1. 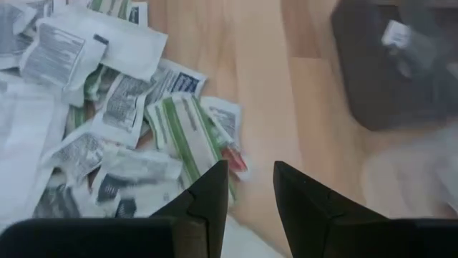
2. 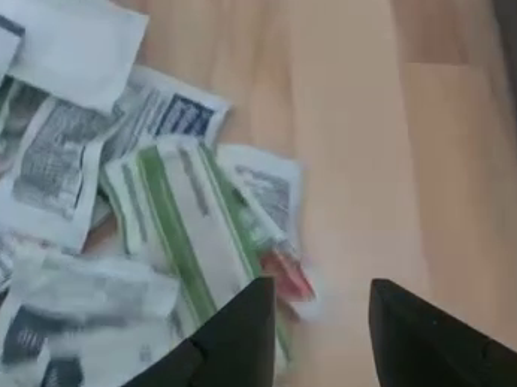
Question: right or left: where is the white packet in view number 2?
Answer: left

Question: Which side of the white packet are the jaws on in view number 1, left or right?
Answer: right

